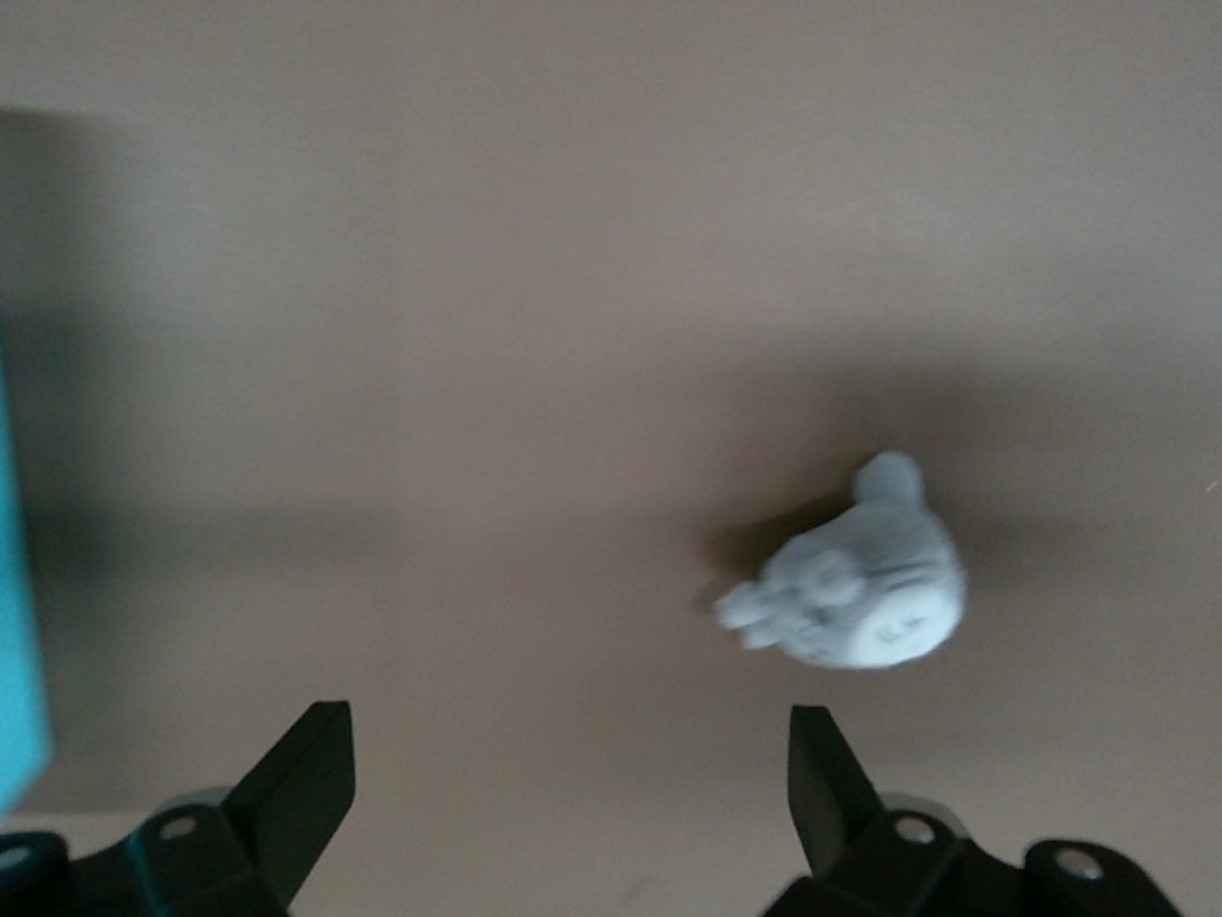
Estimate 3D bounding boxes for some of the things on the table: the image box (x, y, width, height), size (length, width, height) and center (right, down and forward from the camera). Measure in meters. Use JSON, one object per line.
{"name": "gray plush toy", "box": [716, 453, 250, 216], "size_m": [0.124, 0.063, 0.069], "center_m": [0.117, 0.060, 0.360]}

